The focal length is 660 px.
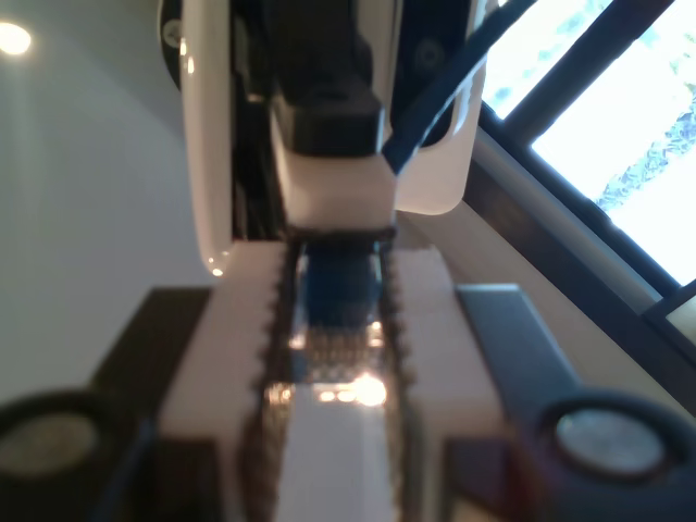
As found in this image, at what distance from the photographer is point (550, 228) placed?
2151 mm

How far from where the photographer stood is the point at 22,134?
1.473m

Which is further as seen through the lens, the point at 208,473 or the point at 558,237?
the point at 558,237

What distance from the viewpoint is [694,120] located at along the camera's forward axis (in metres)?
2.168

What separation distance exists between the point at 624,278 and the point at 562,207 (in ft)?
1.015

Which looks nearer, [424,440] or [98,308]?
[424,440]

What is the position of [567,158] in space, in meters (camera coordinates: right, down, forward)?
(0.748, -0.361, 2.248)

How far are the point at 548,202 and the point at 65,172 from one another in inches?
59.02

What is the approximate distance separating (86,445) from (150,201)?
153.0cm

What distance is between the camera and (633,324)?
2169 mm

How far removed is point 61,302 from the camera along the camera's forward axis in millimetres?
1463

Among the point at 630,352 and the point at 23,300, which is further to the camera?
the point at 630,352

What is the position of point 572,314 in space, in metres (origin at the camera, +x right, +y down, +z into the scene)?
(0.760, 0.166, 2.228)

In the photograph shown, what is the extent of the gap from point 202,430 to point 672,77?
2.384 m

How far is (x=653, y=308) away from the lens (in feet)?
7.160

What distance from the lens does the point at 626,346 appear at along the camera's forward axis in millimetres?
2211

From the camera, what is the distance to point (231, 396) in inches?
3.15

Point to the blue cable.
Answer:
(334, 299)
